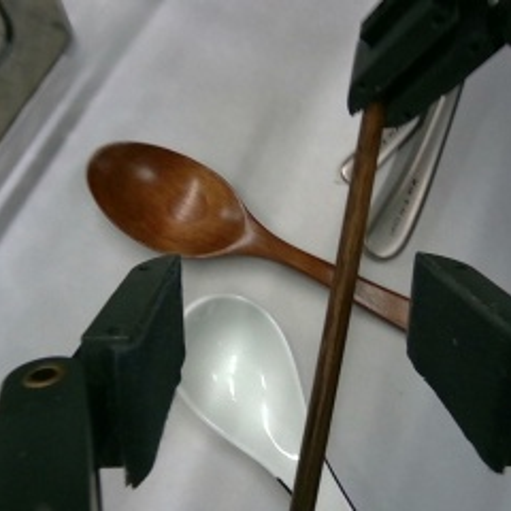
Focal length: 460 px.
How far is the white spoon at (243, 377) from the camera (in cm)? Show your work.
True size: about 5.1 cm
Endpoints: (236, 446), (252, 302)
Size in pixels = sqrt((252 - 236)^2 + (446 - 302)^2) = 145 px
Depth = focal length * true size / size in pixels = 460 * 5.1 / 145 = 16.2 cm
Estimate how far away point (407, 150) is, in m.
0.213
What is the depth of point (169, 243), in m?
0.178
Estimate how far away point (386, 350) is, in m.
0.188
